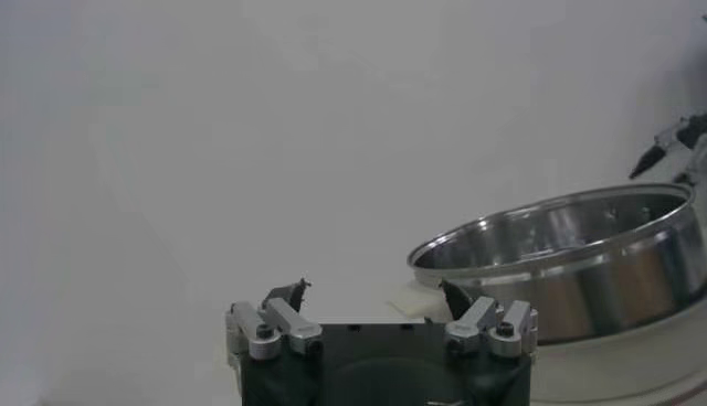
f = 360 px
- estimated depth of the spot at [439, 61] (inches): 28.0
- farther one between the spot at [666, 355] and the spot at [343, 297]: spot at [343, 297]
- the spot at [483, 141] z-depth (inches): 28.8
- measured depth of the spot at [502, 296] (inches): 12.0
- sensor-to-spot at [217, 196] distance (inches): 25.7
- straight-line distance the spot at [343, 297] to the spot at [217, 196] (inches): 11.8
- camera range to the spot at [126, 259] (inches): 25.2
